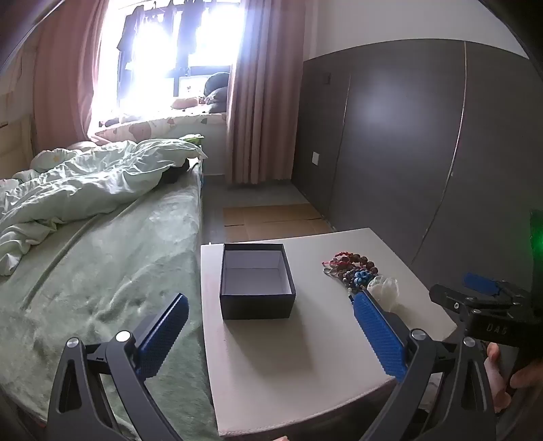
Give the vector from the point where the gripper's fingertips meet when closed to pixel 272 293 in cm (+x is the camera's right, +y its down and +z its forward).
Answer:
(0.1, 6.9, 21.3)

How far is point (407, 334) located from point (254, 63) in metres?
1.73

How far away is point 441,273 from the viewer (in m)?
0.59

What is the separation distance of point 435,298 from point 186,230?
1.670 feet

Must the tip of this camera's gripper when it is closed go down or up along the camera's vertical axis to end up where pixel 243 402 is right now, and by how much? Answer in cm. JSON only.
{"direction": "down", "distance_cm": 17.2}

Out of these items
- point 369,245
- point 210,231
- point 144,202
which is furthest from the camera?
point 210,231

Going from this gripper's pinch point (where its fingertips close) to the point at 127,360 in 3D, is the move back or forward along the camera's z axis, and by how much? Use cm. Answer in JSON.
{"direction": "back", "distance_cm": 8.2}

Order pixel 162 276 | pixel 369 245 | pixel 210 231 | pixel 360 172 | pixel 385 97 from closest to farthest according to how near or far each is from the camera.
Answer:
pixel 162 276 → pixel 369 245 → pixel 385 97 → pixel 360 172 → pixel 210 231

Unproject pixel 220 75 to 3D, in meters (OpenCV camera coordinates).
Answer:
(-0.468, -1.436, 1.463)

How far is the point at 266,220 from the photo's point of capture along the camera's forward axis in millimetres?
1397

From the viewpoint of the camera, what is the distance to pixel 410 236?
2.442ft

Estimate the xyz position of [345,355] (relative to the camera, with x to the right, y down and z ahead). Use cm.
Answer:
(10.7, 17.8, 25.0)

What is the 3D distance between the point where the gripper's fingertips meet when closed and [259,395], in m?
0.18

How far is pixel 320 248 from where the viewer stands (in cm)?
46.1

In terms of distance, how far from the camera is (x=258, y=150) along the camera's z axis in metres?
1.61

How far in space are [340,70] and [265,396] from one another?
150.5 cm

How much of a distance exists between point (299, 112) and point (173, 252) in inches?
65.55

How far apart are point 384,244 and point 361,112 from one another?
2.671 ft

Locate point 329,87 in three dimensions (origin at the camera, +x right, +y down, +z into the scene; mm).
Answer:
(389, -977, 1118)

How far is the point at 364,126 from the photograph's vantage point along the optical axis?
0.91 m

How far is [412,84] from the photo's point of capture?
55.1 cm

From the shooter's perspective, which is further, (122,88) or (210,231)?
(122,88)

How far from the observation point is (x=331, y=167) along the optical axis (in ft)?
4.22

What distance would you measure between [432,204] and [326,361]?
71.1cm

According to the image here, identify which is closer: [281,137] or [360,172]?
[360,172]

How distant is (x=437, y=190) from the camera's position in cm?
58.2
